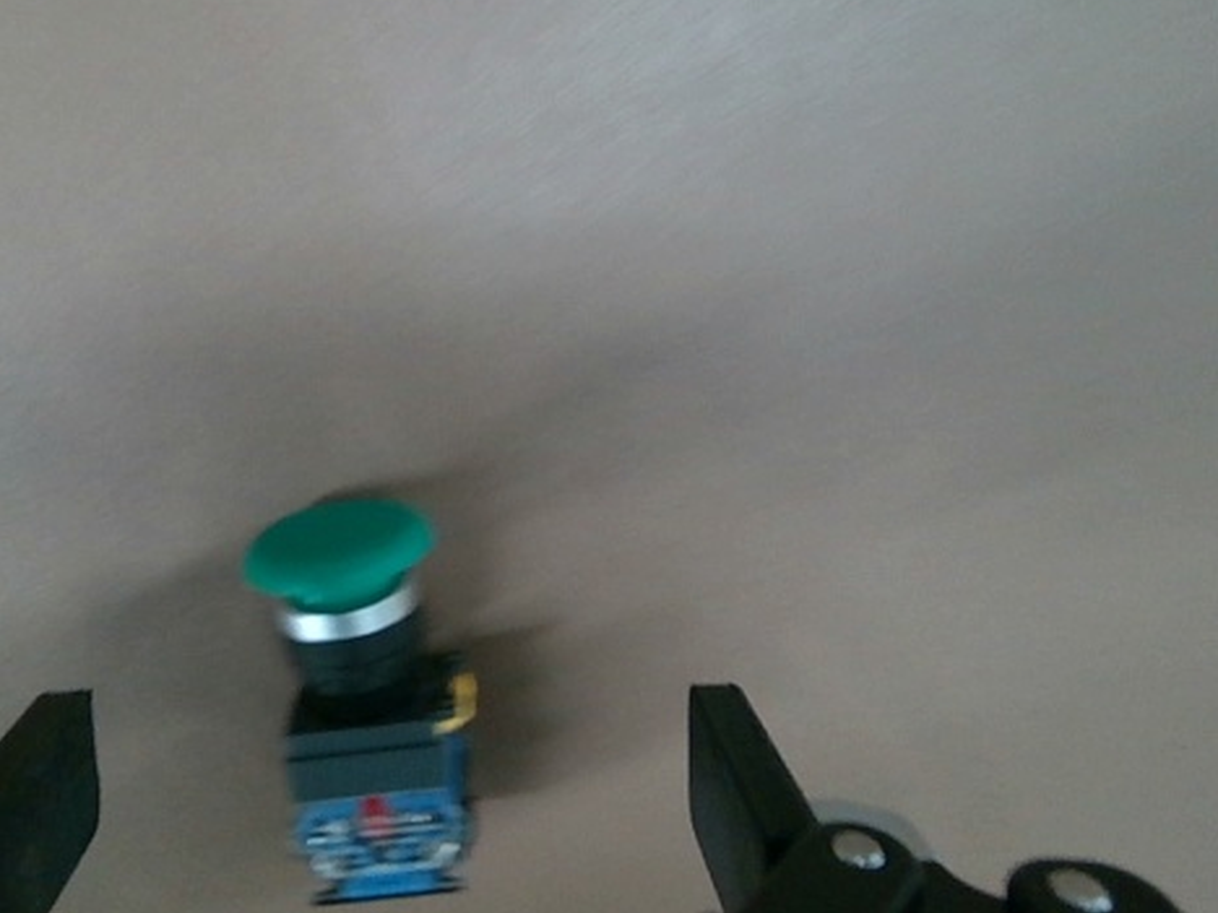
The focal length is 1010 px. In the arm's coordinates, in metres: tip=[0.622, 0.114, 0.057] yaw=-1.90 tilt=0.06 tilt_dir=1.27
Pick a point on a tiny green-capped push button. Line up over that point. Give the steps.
Tiny green-capped push button: at (334, 555)
Spot straight below the gripper: (420, 593)
Offset right in the picture ≈ -0.018 m
Offset up in the picture ≈ 0.010 m
Picture right, in the arm's axes = (cos(yaw), sin(yaw)) = (cos(-1.90), sin(-1.90)) = (-0.323, -0.946)
Picture up, in the arm's axes = (-sin(yaw), cos(yaw)) = (0.946, -0.323)
Move = offset right × picture right + offset up × picture up = -0.018 × (-0.323, -0.946) + 0.010 × (0.946, -0.323) = (0.015, 0.014) m
Goal = tip + move = (0.622, 0.114) + (0.015, 0.014) = (0.637, 0.128) m
Distance to move = √(0.015² + 0.014²) = 0.021 m
Lined up to begin with (within 0.02 m)? 0.021 ≥ 0.02, so no
